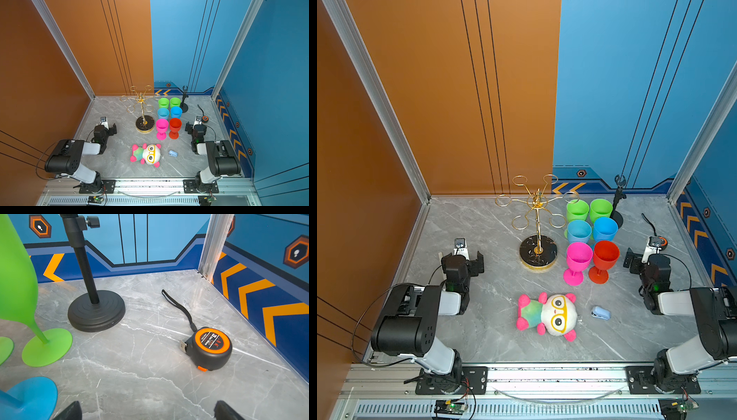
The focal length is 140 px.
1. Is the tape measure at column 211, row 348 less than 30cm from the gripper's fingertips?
yep
